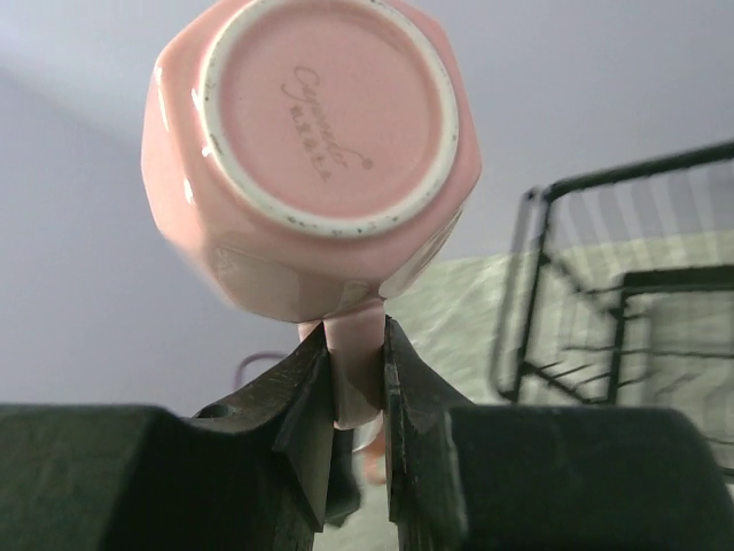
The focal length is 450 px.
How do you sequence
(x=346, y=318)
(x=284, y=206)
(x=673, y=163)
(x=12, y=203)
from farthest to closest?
(x=12, y=203)
(x=673, y=163)
(x=346, y=318)
(x=284, y=206)

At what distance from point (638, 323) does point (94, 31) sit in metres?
0.74

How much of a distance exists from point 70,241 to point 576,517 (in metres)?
0.86

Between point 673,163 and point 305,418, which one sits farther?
point 673,163

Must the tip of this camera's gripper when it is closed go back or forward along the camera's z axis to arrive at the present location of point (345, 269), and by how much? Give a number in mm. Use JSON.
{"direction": "back", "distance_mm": 65}

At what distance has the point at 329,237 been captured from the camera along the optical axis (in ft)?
0.27

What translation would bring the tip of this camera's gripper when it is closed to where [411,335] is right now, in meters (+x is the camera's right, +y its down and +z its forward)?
(0.066, 0.088, 0.624)

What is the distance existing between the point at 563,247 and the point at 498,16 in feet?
1.21

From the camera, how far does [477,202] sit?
0.61 m

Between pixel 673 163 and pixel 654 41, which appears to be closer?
pixel 673 163

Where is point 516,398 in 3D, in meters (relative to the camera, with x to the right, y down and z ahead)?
(0.099, 0.089, 0.317)

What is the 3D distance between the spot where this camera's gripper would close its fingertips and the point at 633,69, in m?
0.35

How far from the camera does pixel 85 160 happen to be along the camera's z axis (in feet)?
2.45

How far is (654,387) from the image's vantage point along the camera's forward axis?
47.5 centimetres

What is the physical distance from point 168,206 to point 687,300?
22.03 inches

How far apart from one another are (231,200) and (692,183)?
51.2 centimetres

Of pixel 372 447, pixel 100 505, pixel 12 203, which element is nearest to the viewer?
pixel 100 505

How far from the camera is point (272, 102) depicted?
0.08 meters

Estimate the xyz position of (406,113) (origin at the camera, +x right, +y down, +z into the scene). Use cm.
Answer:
(0.6, -3.3, 9.1)

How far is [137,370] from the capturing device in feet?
2.54

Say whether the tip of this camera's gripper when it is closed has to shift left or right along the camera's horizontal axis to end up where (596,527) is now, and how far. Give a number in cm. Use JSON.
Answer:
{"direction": "right", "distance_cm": 2.0}

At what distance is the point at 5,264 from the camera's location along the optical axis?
2.189 ft

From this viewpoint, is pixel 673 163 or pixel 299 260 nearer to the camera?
pixel 299 260

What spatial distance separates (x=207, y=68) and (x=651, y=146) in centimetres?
46.9

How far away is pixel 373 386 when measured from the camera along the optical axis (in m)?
0.12

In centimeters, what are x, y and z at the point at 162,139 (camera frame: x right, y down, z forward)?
(-3.7, -2.3, 7.7)

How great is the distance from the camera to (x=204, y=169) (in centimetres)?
7.5
